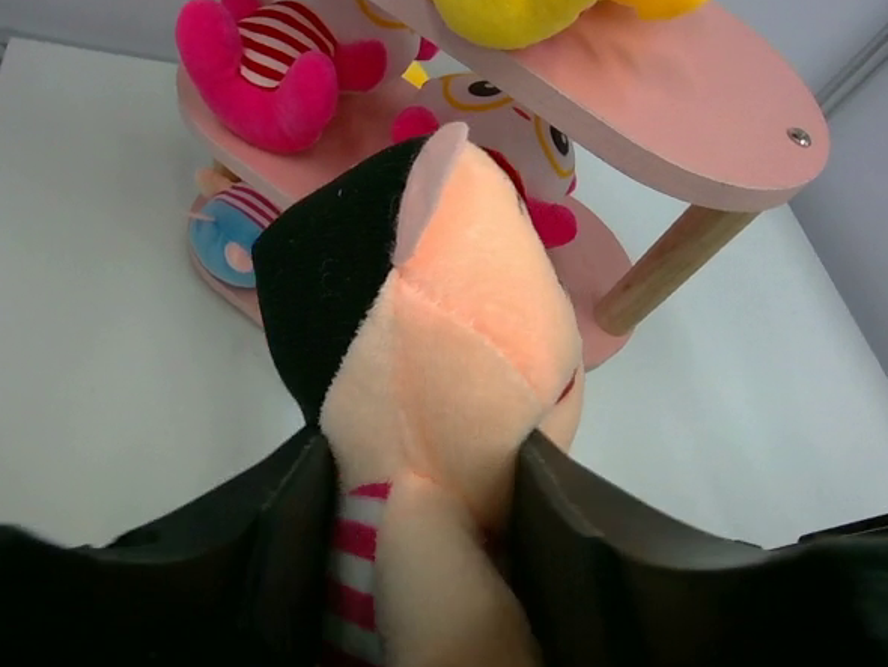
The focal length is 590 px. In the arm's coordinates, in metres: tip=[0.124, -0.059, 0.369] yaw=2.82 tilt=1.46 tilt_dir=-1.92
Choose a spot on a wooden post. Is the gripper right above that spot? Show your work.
Wooden post: at (702, 231)
Spot straight below the gripper: (417, 427)
Offset right in the image ≈ 0.180 m
Offset up in the image ≈ 0.173 m
Image right, in the arm's axes = (cos(yaw), sin(yaw)) = (cos(2.82), sin(2.82)) = (-0.949, 0.316)
Image up, in the arm's axes = (-sin(yaw), cos(yaw)) = (-0.316, -0.949)
Move = offset right · image right + offset up · image up = 0.180 · (-0.949, 0.316) + 0.173 · (-0.316, -0.949) = (-0.225, -0.107) m
Goal = tip + move = (0.124, -0.059) + (-0.225, -0.107) = (-0.101, -0.166) m
Distance to move = √((-0.225)² + (-0.107)²) = 0.249 m
Lined up (within 0.02 m)? 0.249 ≥ 0.02, so no
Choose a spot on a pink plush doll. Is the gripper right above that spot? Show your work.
Pink plush doll: at (271, 57)
Spot straight below the gripper: (417, 427)
Offset right in the image ≈ -0.073 m
Offset up in the image ≈ 0.293 m
Image right, in the arm's axes = (cos(yaw), sin(yaw)) = (cos(2.82), sin(2.82)) = (-0.949, 0.316)
Image up, in the arm's axes = (-sin(yaw), cos(yaw)) = (-0.316, -0.949)
Move = offset right · image right + offset up · image up = -0.073 · (-0.949, 0.316) + 0.293 · (-0.316, -0.949) = (-0.023, -0.301) m
Goal = tip + move = (0.124, -0.059) + (-0.023, -0.301) = (0.101, -0.360) m
Distance to move = √((-0.023)² + (-0.301)²) = 0.302 m
Lined up (within 0.02 m)? 0.302 ≥ 0.02, so no
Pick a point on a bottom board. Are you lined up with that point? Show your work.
Bottom board: at (592, 264)
Spot straight below the gripper: (417, 427)
Offset right in the image ≈ 0.177 m
Offset up in the image ≈ 0.234 m
Image right, in the arm's axes = (cos(yaw), sin(yaw)) = (cos(2.82), sin(2.82)) = (-0.949, 0.316)
Image up, in the arm's axes = (-sin(yaw), cos(yaw)) = (-0.316, -0.949)
Move = offset right · image right + offset up · image up = 0.177 · (-0.949, 0.316) + 0.234 · (-0.316, -0.949) = (-0.242, -0.166) m
Goal = tip + move = (0.124, -0.059) + (-0.242, -0.166) = (-0.118, -0.225) m
Distance to move = √((-0.242)² + (-0.166)²) = 0.293 m
Lined up (within 0.02 m)? 0.293 ≥ 0.02, so no
